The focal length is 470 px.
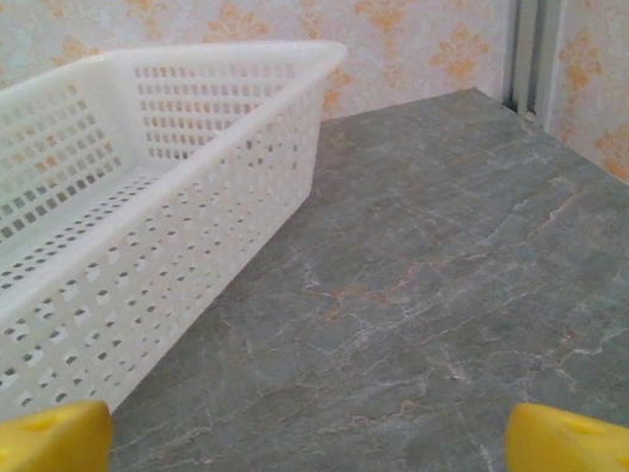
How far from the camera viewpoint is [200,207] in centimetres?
22.2

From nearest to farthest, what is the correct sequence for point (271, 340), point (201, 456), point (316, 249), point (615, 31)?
point (201, 456) → point (271, 340) → point (316, 249) → point (615, 31)

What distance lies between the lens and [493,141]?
1.302ft

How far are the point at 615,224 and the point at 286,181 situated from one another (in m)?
0.203

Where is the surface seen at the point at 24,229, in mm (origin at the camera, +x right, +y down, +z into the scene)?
(-225, -5, 361)

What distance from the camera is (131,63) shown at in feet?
1.333

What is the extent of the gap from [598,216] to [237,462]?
256 millimetres

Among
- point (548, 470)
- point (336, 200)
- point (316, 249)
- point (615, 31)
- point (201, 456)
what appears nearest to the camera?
point (548, 470)

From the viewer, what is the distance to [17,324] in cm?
14.4

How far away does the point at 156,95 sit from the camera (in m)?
0.409

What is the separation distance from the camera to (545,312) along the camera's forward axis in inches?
9.39

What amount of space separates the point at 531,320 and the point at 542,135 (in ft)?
0.710

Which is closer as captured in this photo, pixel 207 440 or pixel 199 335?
pixel 207 440

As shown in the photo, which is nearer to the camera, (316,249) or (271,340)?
(271,340)

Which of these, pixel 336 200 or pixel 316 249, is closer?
pixel 316 249

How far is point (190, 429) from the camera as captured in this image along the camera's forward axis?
215mm

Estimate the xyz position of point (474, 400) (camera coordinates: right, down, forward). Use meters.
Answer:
(0.070, 0.072, 0.204)

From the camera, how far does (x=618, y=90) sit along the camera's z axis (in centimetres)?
39.3

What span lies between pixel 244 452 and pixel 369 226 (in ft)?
0.567

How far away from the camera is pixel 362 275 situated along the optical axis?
0.285 meters

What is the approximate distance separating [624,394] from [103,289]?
218 millimetres

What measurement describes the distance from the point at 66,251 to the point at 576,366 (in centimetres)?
21.4

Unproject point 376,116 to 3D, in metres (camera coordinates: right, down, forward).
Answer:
(0.063, -0.121, 0.481)
